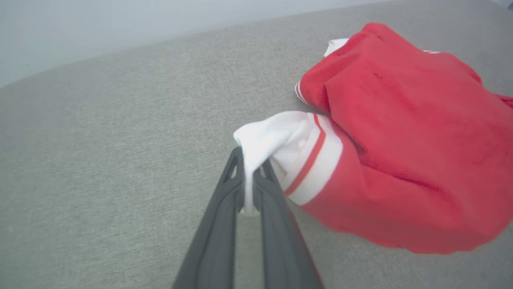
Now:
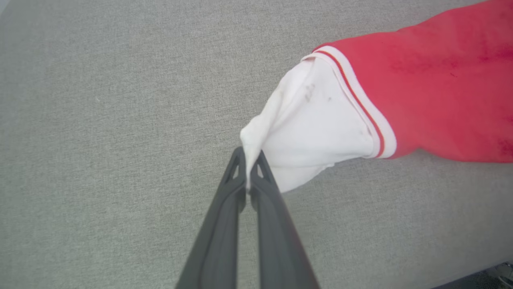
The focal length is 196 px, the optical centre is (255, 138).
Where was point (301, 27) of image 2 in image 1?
[227, 129]
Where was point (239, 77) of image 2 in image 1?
[158, 193]
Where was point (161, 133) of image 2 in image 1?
[67, 270]
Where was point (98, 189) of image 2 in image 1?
out of view
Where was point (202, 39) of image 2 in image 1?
[125, 152]
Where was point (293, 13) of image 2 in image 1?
[219, 115]
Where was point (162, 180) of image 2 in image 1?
out of view
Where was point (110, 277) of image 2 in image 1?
out of view
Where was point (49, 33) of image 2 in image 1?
out of view
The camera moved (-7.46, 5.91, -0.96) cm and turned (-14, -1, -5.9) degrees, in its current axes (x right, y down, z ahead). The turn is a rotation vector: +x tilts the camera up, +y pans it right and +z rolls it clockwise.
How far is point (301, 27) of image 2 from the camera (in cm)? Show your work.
In image 1: (227, 129)
Lens distortion: small
With the camera's turn undone = (227, 129) rotated by (14, 1, 5.9) degrees = (233, 77)
Disparity in x = 233 − 301 = -68 px
Pixels from centre = 233 − 255 = -22 px
Depth = (focal length × move right − pixels from centre × move ahead) ÷ disparity = (196 × (-7.46) − (-22) × (-0.96)) ÷ (-68) = (-1462.16 − 21.12) ÷ (-68) = -1483.28 ÷ (-68) = 21.8 cm
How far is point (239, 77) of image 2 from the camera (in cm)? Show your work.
In image 1: (158, 193)
Lens distortion: small
With the camera's turn undone = (158, 193) rotated by (14, 1, 5.9) degrees = (163, 134)
Disparity in x = 163 − 239 = -76 px
Pixels from centre = 163 − 255 = -92 px
Depth = (focal length × move right − pixels from centre × move ahead) ÷ disparity = (196 × (-7.46) − (-92) × (-0.96)) ÷ (-76) = (-1462.16 − 88.32) ÷ (-76) = -1550.48 ÷ (-76) = 20.4 cm
